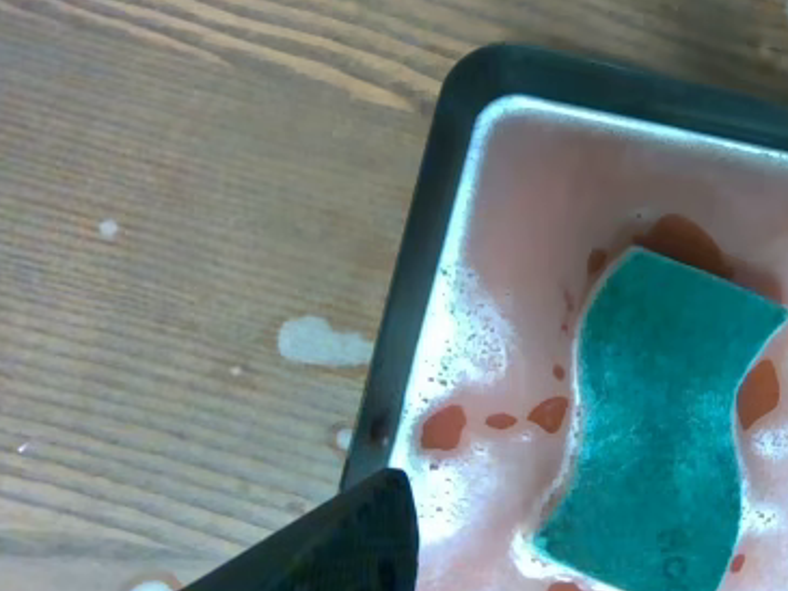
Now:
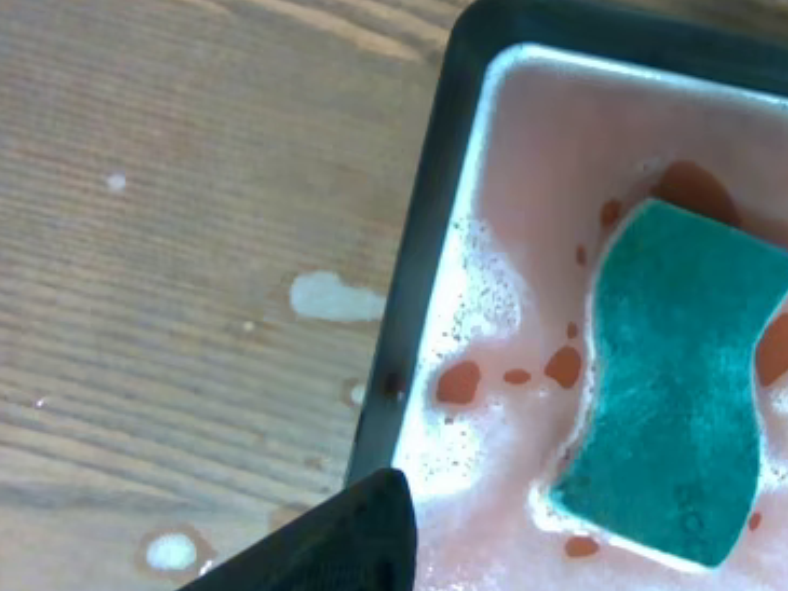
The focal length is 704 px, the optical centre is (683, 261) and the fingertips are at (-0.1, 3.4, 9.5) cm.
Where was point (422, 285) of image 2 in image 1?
[409, 331]
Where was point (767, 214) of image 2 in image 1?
[749, 262]
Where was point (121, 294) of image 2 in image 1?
[109, 339]
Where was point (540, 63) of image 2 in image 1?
[529, 114]
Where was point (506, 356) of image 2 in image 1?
[491, 401]
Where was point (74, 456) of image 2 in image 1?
[54, 502]
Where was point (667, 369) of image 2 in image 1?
[651, 415]
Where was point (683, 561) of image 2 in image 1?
out of view
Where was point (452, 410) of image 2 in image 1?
[436, 456]
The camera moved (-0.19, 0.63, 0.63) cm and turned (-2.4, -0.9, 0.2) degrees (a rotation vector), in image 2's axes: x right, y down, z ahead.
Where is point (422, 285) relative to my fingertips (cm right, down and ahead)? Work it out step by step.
In image 1: (409, 331)
Lens distortion: small
With the camera's turn undone = (409, 331) rotated by (2.4, 0.9, -0.2) degrees = (423, 302)
Shift in y = 302 - 285 = 17 px
Pixels from centre = 302 - 261 = 41 px
Depth = (focal length × move down - pixels from centre × move ahead) / shift = (704 × 0.63 - 41 × 0.63) / 17 = (443.52 - 25.83) / 17 = 417.69 / 17 = 24.6 cm
Right of the camera = (x - centre x) × depth / focal length = (422 - 683) × 24.6 / 704 = -9.1 cm
Down from the camera = (y - centre y) × depth / focal length = (285 - 261) × 24.6 / 704 = 0.8 cm
From the fingertips = (right, down, depth) - fingertips = (-9.1, 0.8, 24.6) - (-0.1, 3.4, 9.5) = (-9.0, -2.6, 15.1) cm
Would the fingertips close on that exact spot? no
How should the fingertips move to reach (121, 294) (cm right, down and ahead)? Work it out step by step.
In image 1: (109, 339)
Lens distortion: small
With the camera's turn undone = (109, 339) rotated by (2.4, 0.9, -0.2) degrees = (130, 310)
Shift in y = 310 - 294 = 16 px
Pixels from centre = 310 - 261 = 49 px
Depth = (focal length × move down - pixels from centre × move ahead) / shift = (704 × 0.63 - 49 × 0.63) / 16 = (443.52 - 30.87) / 16 = 412.65 / 16 = 25.8 cm
Right of the camera ≈ -20.9 cm
Down from the camera ≈ 1.2 cm
From the fingertips = (right, down, depth) - fingertips = (-20.9, 1.2, 25.8) - (-0.1, 3.4, 9.5) = (-20.8, -2.2, 16.3) cm
Would the fingertips close on that exact spot? no
